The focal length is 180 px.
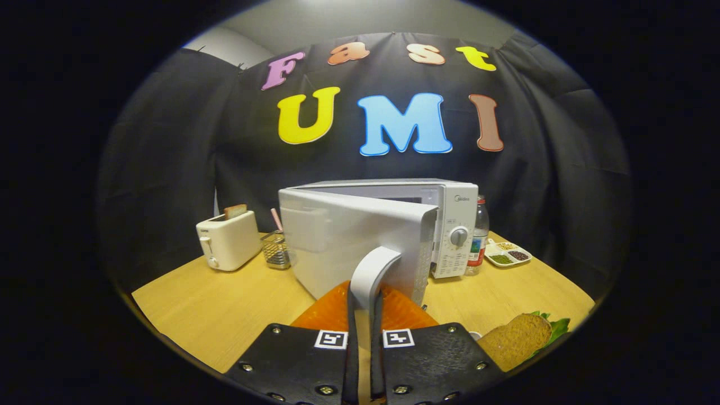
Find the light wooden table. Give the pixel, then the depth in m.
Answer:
(225, 304), 0.272 m

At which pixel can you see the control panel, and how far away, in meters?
[457, 236], 0.331 meters

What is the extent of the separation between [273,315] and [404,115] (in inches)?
31.72

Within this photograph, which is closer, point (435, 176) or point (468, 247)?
point (468, 247)

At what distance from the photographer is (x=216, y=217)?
0.446 m

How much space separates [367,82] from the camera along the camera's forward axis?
0.614 meters

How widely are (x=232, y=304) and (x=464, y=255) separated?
1.751 ft

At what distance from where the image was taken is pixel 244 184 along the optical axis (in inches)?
30.53

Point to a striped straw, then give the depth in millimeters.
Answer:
(277, 219), 543 millimeters

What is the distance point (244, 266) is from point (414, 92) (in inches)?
37.58

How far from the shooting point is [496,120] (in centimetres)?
54.8

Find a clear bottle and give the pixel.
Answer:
(480, 236)

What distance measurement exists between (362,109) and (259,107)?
56.4 centimetres

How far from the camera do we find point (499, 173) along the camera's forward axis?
59.9 cm

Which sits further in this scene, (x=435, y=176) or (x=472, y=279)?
(x=435, y=176)

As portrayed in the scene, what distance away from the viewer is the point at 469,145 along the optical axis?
595 millimetres

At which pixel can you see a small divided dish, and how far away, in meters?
(508, 253), 0.415 meters

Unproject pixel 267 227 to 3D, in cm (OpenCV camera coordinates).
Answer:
(-47.3, 9.8, 80.1)

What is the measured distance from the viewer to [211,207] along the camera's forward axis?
2.490 feet

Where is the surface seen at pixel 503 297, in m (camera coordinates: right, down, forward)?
(0.290, 0.211, 0.262)

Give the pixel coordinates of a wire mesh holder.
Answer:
(275,250)

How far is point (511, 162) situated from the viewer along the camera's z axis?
57.5 cm

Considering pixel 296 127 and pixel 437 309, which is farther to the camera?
pixel 296 127
